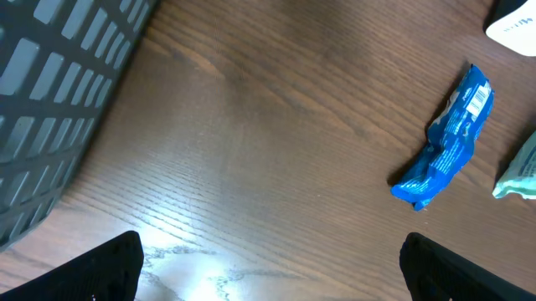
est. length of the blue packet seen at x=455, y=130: 6.5 in
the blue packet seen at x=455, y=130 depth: 11.8 in
